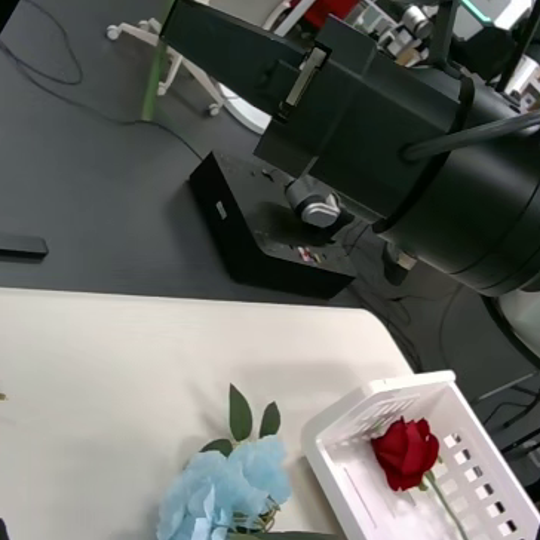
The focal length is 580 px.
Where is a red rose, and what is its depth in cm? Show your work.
Pixel: (404, 454)
Edge pixels: (393, 422), (422, 479)
Size in pixels = √((422 - 393)² + (479 - 422)²) = 64 px
Physical size ≈ 7.7 cm
Distance = focal length · physical size / size in pixels = 580 · 7.7 / 64 = 69.8 cm
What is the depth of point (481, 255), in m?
0.27
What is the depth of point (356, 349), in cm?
95.5
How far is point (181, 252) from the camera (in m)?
2.24
